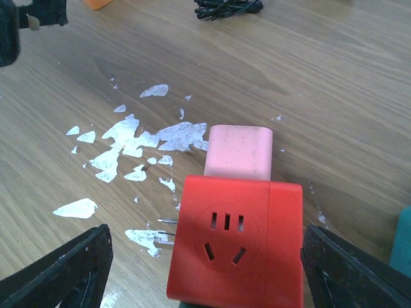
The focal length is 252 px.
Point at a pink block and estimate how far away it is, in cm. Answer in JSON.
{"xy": [239, 153], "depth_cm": 15.7}
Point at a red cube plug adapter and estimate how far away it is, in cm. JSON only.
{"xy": [234, 243], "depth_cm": 11.4}
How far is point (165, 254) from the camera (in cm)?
17.4
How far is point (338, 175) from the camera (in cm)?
17.7
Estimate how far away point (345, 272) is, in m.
0.067
